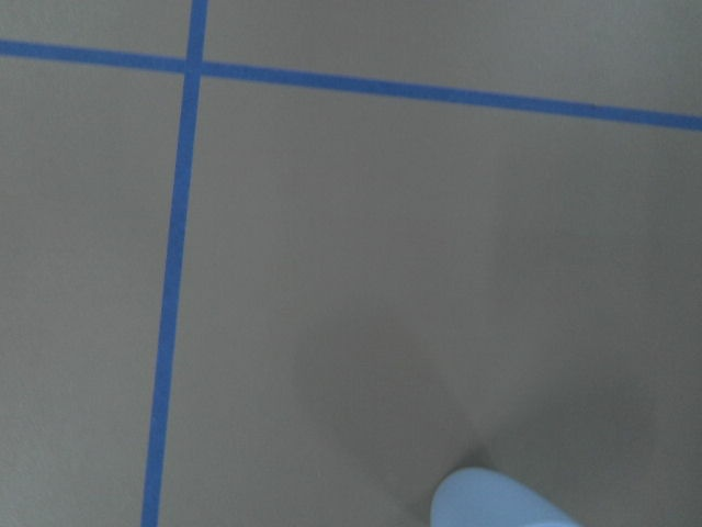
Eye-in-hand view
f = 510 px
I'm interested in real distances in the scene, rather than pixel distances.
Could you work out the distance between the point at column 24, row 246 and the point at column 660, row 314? 41.3 centimeters
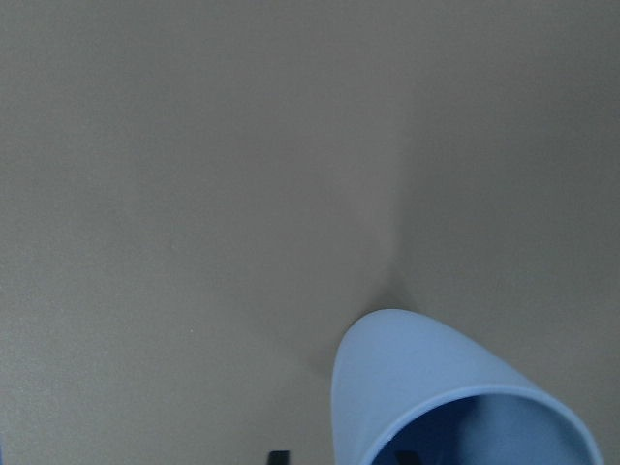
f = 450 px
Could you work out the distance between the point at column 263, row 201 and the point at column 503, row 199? 12.0 centimeters
